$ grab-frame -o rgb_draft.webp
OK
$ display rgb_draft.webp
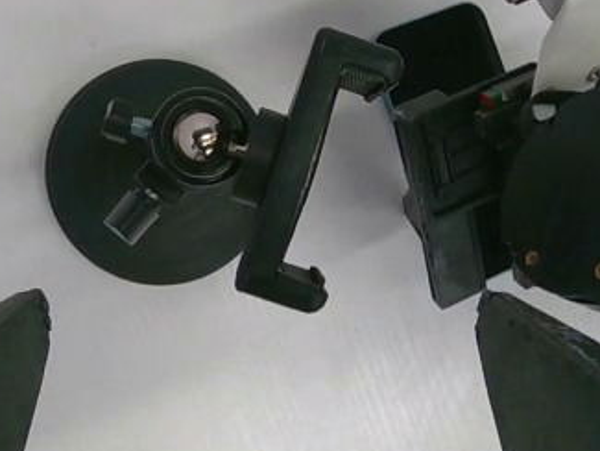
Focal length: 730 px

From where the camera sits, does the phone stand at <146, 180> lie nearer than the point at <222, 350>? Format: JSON {"estimate": true}
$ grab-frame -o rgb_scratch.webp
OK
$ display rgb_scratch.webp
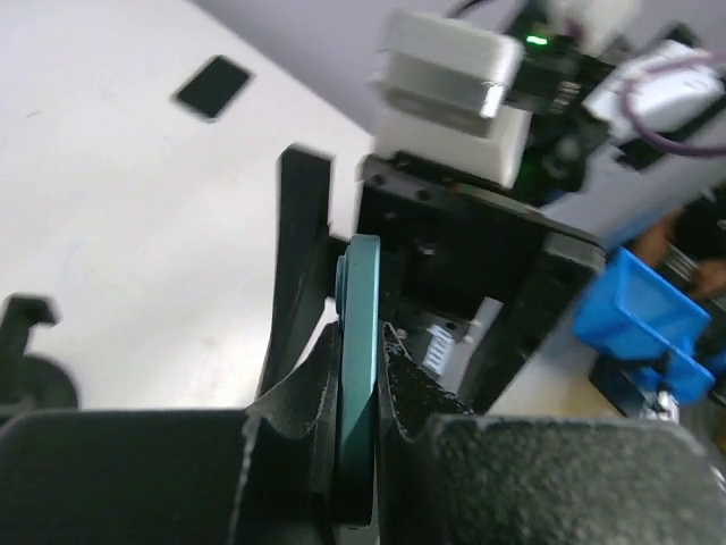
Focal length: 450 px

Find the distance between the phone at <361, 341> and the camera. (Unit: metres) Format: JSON {"estimate_m": 0.104}
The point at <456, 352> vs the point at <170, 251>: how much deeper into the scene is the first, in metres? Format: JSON {"estimate_m": 0.117}
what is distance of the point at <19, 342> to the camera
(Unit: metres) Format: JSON {"estimate_m": 0.293}
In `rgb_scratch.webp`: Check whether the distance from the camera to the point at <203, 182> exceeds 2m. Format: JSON {"estimate": false}
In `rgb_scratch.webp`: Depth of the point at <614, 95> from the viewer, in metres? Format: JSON {"estimate_m": 0.336}
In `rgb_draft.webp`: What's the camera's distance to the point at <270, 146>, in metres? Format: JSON {"estimate_m": 0.193}
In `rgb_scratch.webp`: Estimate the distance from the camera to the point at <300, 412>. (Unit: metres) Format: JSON {"estimate_m": 0.076}
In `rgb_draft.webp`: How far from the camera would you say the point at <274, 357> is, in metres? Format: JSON {"estimate_m": 0.380}
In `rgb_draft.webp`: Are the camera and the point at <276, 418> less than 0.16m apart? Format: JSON {"estimate": false}
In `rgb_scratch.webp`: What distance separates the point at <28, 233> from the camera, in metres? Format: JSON {"estimate_m": 0.491}
